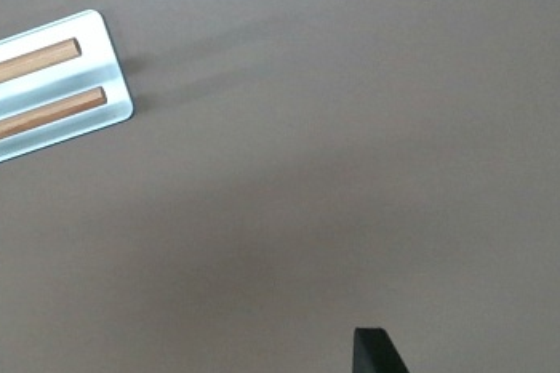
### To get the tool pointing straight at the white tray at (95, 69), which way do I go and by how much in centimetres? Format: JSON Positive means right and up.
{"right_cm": -9.8, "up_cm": 5.8}

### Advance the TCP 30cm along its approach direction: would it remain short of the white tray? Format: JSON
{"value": true}

